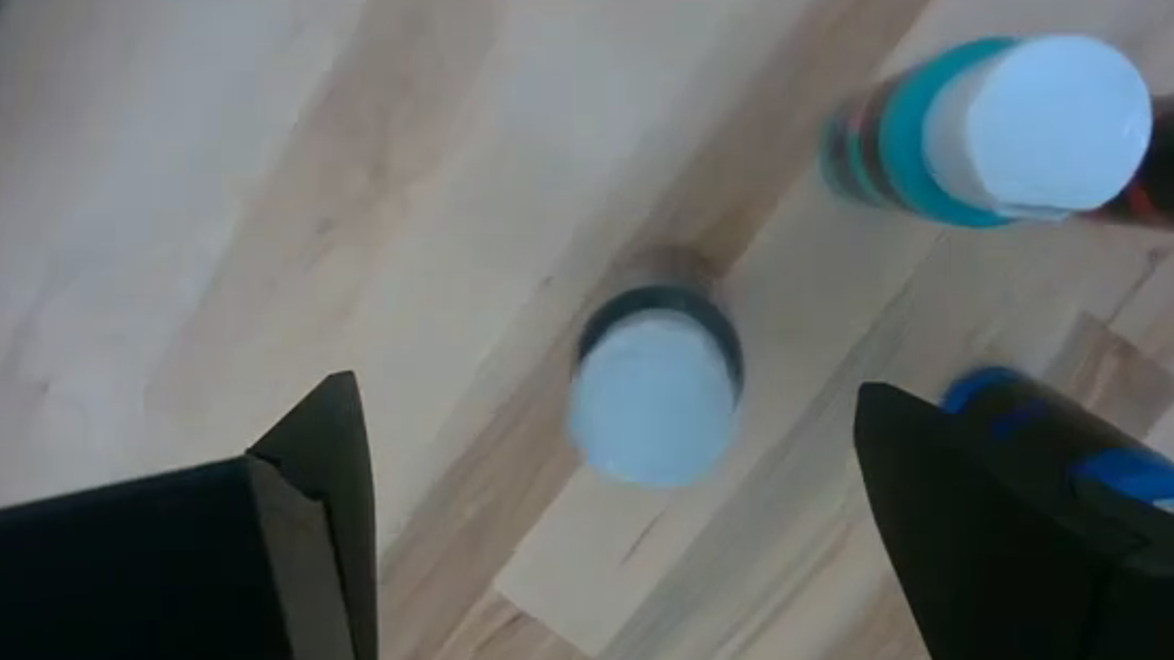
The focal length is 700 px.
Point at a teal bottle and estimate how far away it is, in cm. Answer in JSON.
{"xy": [1007, 125], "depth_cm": 10.1}
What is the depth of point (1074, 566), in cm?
6.3
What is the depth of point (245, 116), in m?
0.207
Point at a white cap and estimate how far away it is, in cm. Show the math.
Location: (652, 393)
Opposite edges: (647, 483), (663, 308)
Apparent size = sqrt((663 - 647)^2 + (483 - 308)^2) = 176 px
Physical size: about 2.9 cm
Distance from the camera = focal length * physical size / apparent size = 700 * 2.9 / 176 = 11.5 cm
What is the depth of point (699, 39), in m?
0.195
